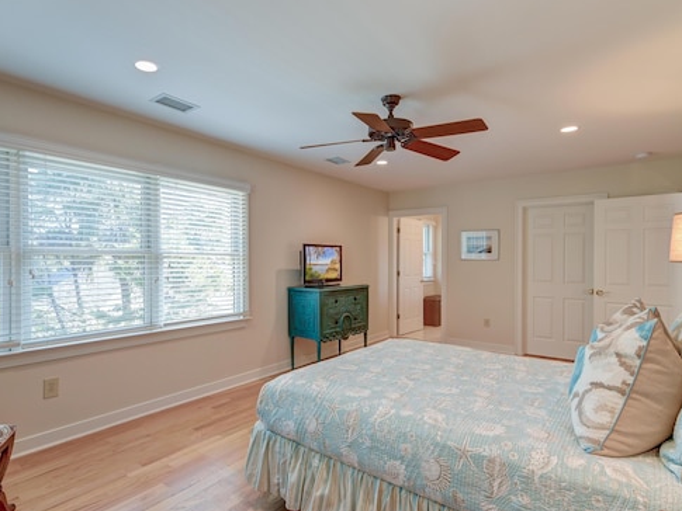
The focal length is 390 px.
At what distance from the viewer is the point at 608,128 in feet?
11.5

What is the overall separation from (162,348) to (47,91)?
205 cm

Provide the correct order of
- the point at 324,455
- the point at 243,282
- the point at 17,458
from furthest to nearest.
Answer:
the point at 243,282 > the point at 17,458 > the point at 324,455

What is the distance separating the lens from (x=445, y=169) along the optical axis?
16.0ft

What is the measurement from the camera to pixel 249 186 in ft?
13.1

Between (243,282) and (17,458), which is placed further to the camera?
(243,282)

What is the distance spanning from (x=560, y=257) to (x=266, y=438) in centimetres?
459

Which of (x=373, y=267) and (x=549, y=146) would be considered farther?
(x=373, y=267)

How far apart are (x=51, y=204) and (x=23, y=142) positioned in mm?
414

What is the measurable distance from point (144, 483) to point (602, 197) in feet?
17.6

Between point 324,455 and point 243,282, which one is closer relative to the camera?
point 324,455

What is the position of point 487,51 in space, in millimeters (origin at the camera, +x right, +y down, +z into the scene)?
(779, -1099, 2224)

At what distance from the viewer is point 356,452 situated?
160 cm

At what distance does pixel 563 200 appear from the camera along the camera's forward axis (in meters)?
5.07

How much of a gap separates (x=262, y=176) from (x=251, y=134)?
0.73 metres

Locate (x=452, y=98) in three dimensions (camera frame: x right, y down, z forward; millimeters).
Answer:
(754, -1076, 2813)

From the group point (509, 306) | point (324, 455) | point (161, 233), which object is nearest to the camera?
point (324, 455)

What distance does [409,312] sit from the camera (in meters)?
6.81

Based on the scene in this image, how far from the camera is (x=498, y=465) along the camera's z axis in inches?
52.0

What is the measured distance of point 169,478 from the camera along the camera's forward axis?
2.19m

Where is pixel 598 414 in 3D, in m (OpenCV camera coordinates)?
(0.85, 0.53, 1.35)

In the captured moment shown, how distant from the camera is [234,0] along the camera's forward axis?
1.75 metres

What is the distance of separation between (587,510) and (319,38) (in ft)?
7.29
